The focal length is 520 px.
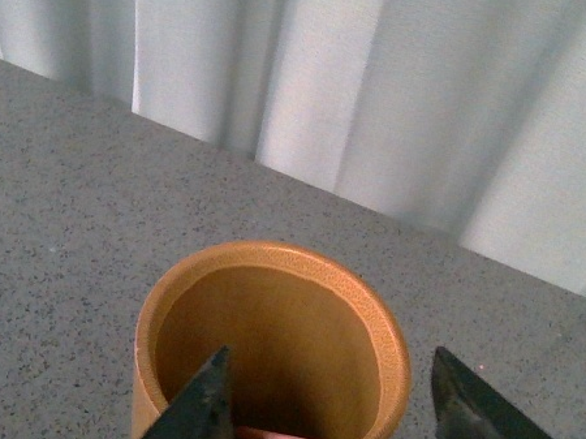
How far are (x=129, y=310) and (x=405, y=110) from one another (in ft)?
0.804

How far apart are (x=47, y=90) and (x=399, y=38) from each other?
1.060 feet

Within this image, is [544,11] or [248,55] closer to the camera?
[544,11]

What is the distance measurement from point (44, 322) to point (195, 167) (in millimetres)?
188

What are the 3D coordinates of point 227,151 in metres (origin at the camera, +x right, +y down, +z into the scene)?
(-0.059, -0.060, 0.463)

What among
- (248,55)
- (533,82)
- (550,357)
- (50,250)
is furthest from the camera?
(248,55)

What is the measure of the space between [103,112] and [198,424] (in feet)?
1.457

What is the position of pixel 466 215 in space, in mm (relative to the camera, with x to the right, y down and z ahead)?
(150, -3, 451)

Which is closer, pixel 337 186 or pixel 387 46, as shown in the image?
pixel 387 46

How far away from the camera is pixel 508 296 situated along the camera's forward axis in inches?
15.41

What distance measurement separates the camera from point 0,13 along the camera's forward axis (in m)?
0.472

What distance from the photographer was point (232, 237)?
1.231 feet

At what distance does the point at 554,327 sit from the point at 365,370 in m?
0.269

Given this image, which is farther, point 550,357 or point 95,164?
point 95,164

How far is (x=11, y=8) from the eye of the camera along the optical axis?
1.529 feet

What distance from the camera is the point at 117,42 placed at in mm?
513

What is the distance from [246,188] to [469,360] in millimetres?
212

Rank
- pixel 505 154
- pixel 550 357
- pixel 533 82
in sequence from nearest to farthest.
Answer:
pixel 550 357, pixel 533 82, pixel 505 154

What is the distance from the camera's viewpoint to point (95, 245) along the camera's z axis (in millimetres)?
341

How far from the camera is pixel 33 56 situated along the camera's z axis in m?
0.498

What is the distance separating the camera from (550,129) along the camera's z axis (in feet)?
1.194

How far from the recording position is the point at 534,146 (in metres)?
0.376

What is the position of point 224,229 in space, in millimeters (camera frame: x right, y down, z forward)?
(-50, 8, 381)
